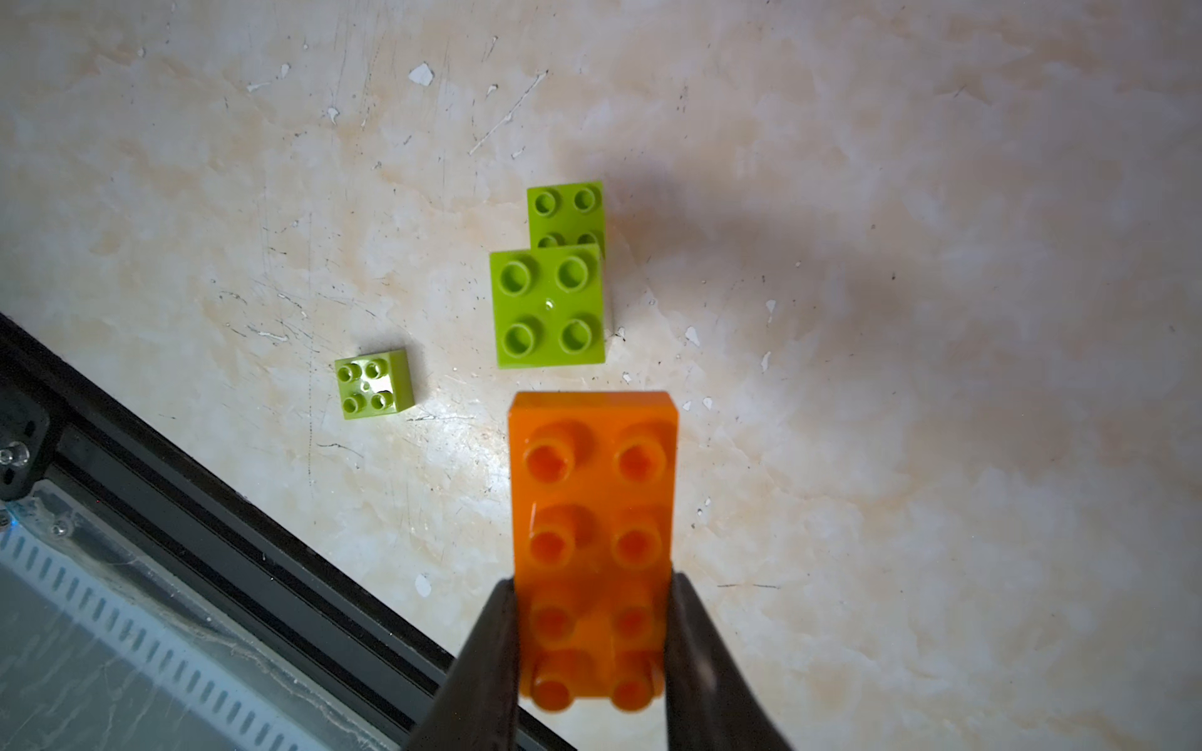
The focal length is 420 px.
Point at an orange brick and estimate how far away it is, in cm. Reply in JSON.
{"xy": [590, 444], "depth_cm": 7.7}
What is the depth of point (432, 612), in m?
0.259
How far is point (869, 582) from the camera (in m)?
0.233
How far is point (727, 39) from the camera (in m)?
0.215
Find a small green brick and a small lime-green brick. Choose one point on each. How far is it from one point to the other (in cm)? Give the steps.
Small green brick: pixel (373, 377), depth ≈ 22.6 cm
Small lime-green brick: pixel (565, 209), depth ≈ 17.3 cm
Gap across the image ≈ 12.5 cm
Depth gap = 22.6 - 17.3 = 5.3 cm
Straight-line distance = √(gap across the image² + depth gap²) = √(12.5² + 5.3²) = 13.6 cm
